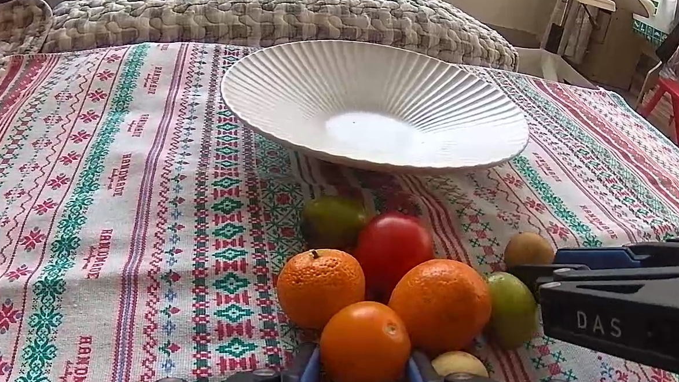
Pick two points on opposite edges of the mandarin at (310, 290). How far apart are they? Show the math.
Physical size: about 3.5 cm
Opposite edges: (283, 312), (354, 258)
Size in pixels = sqrt((354 - 283)^2 + (312 - 258)^2) = 89 px
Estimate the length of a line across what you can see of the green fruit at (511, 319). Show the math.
Physical size: about 3.3 cm
Opposite edges: (511, 274), (512, 349)
Size in pixels = sqrt((512 - 511)^2 + (349 - 274)^2) = 75 px
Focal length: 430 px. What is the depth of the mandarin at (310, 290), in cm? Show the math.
Depth = focal length * physical size / size in pixels = 430 * 3.5 / 89 = 16.9 cm
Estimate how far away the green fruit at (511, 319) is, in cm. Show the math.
Depth = focal length * physical size / size in pixels = 430 * 3.3 / 75 = 18.9 cm
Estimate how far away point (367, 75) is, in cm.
33.8
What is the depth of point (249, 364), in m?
0.158
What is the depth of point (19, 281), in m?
0.160
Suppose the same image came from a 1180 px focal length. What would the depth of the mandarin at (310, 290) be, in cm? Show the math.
Depth = focal length * physical size / size in pixels = 1180 * 3.5 / 89 = 46.4 cm
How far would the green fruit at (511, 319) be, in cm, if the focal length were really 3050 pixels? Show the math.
Depth = focal length * physical size / size in pixels = 3050 * 3.3 / 75 = 134.2 cm
